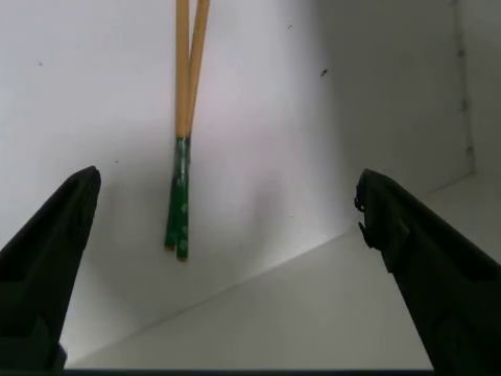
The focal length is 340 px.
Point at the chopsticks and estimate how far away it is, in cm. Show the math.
Pixel: (185, 136)
Opposite edges: (181, 260), (190, 46)
Size in pixels = sqrt((190 - 181)^2 + (260 - 46)^2) = 214 px
Physical size: about 13.3 cm
Distance from the camera = focal length * physical size / size in pixels = 340 * 13.3 / 214 = 21.1 cm
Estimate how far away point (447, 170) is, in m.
0.286
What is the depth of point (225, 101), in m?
0.217
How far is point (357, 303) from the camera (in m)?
0.189
